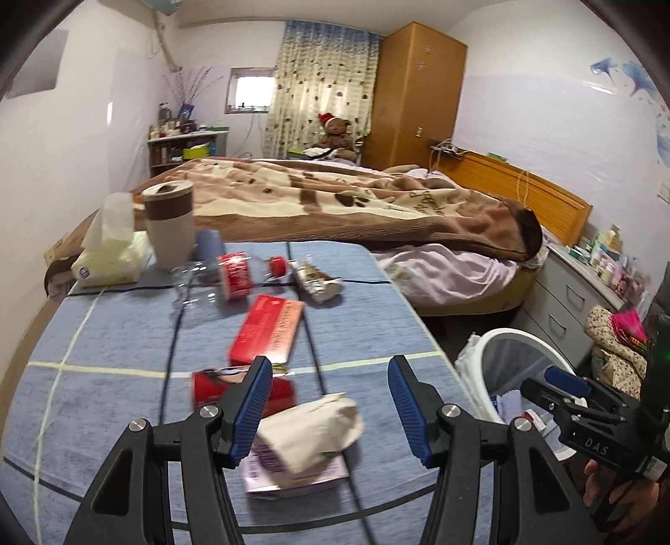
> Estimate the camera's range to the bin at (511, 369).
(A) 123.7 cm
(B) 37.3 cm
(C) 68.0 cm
(B) 37.3 cm
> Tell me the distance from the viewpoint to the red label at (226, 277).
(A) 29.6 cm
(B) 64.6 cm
(A) 29.6 cm
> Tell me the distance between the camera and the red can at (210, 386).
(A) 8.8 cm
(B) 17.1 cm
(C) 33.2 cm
(B) 17.1 cm
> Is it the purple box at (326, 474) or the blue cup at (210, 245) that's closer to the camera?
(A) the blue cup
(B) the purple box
(B) the purple box
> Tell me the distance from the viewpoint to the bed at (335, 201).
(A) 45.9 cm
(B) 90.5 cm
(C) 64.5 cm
(B) 90.5 cm
